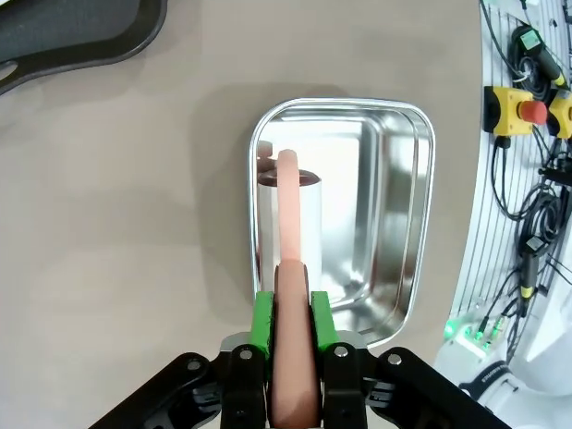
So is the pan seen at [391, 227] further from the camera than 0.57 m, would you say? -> nope
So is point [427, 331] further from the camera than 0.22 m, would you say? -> yep
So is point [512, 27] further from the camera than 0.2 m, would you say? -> yep
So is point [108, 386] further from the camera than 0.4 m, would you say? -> nope
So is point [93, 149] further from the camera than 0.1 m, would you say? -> yep
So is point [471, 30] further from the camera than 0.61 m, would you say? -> nope
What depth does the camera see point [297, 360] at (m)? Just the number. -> 0.115
